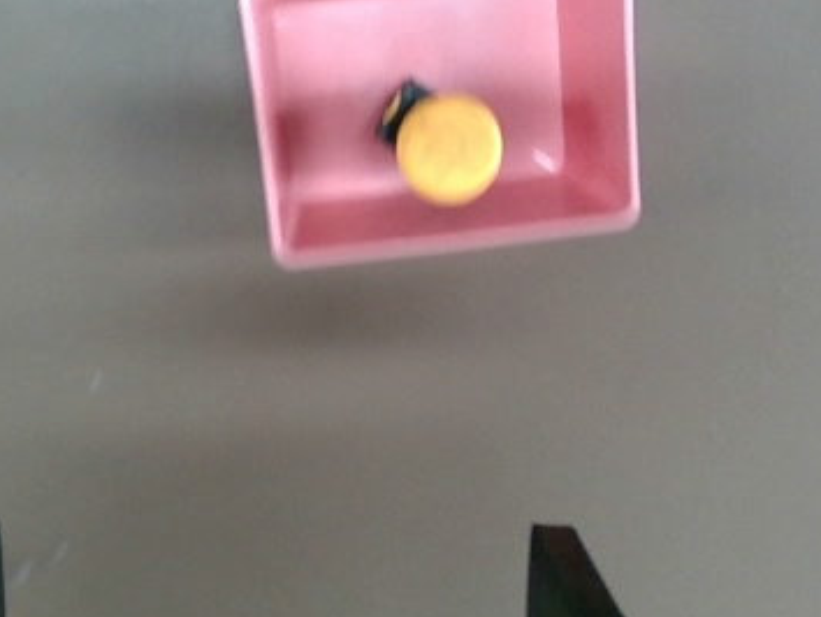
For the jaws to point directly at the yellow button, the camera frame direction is up.
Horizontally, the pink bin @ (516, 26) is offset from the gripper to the right.
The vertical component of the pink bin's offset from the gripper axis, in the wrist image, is 11.8 cm up.
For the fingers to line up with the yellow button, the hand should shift 5.5 cm right.
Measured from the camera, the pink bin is 39.9 cm away.
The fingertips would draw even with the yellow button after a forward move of 17.4 cm.
